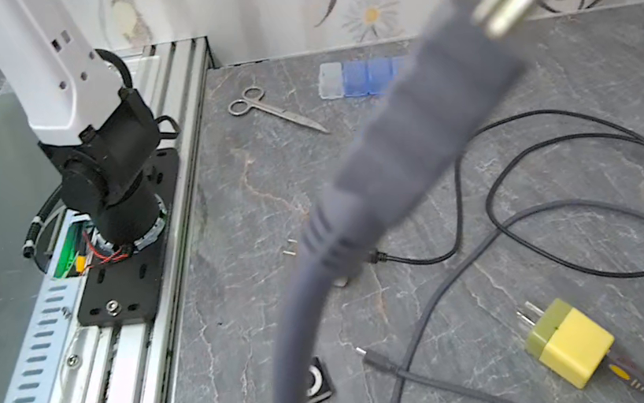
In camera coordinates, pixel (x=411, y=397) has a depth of 0.41 metres.
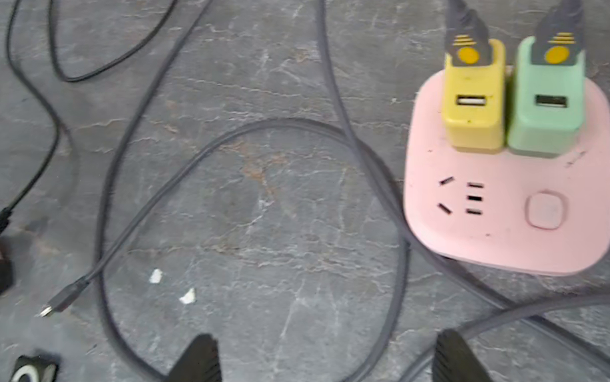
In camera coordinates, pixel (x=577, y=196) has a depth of 0.21 metres.
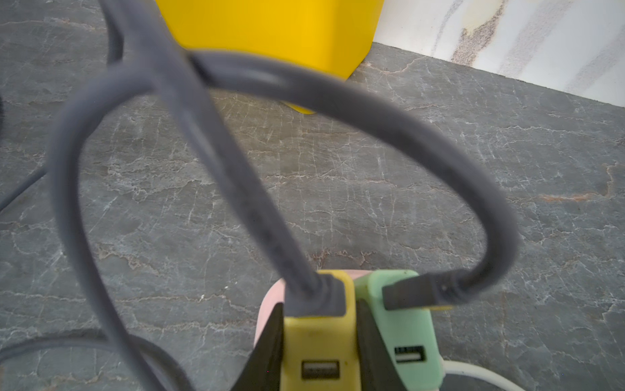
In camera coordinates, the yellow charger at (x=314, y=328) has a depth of 0.08 metres.
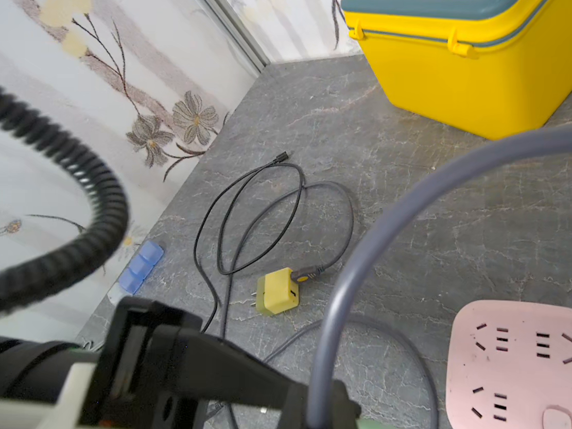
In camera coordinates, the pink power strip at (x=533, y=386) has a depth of 0.22 metres.
